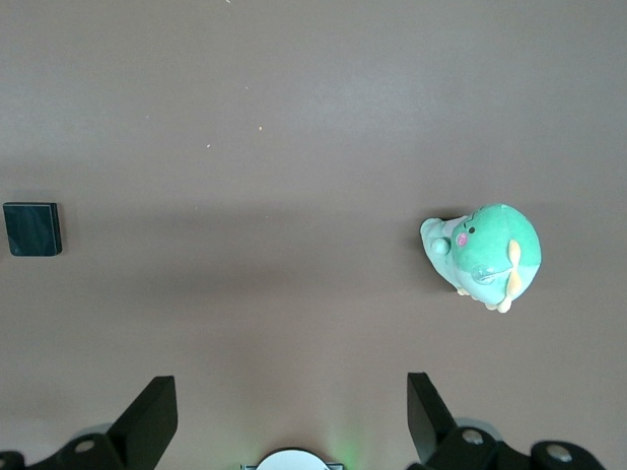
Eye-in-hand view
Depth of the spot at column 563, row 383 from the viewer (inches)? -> 26.8 in
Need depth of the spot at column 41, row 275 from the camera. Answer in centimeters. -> 63.9 cm
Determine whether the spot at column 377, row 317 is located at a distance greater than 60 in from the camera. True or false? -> false
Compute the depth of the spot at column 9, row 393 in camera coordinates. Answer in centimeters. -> 68.7 cm
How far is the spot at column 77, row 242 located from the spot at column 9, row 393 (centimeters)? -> 31.5 cm
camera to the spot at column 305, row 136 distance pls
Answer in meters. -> 0.589 m
